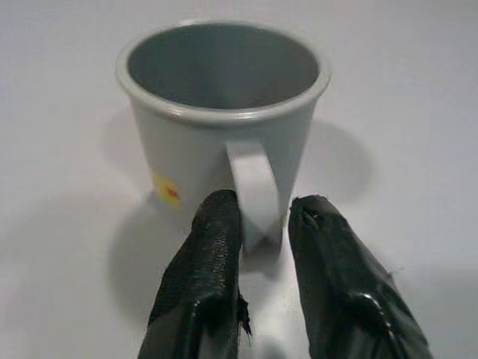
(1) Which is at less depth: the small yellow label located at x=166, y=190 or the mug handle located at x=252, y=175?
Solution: the mug handle
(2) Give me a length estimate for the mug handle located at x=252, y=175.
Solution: 0.035 metres
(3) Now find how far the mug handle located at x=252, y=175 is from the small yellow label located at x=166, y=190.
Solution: 0.068 metres
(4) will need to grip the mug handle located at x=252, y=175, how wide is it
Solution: 0.012 metres
